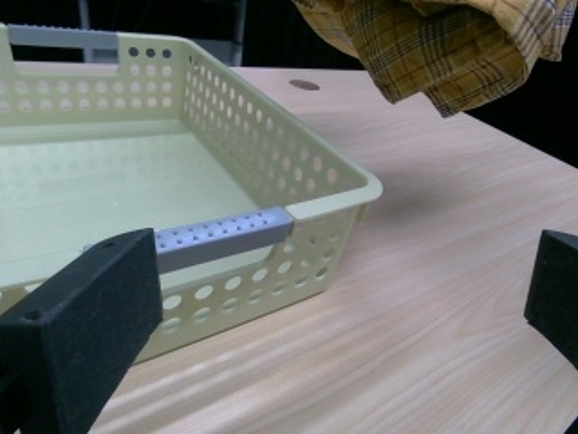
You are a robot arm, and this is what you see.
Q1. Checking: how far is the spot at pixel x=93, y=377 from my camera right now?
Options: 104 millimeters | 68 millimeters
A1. 68 millimeters

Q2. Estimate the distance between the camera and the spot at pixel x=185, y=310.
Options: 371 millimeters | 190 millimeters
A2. 190 millimeters

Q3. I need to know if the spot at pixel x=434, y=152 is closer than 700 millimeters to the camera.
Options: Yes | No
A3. Yes

